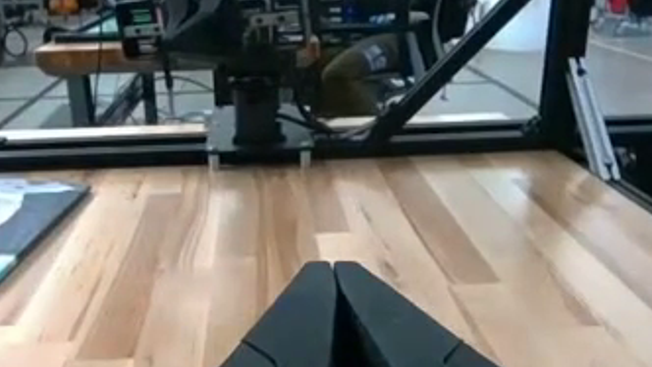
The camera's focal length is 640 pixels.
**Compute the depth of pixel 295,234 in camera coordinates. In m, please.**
0.572 m.

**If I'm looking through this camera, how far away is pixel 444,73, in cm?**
74.6 cm.

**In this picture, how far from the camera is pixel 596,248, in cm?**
54.8 cm.

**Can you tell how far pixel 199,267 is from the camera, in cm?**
51.5 cm.

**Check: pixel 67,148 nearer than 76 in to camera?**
Yes.

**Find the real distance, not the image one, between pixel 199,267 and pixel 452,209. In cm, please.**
25.7 cm.

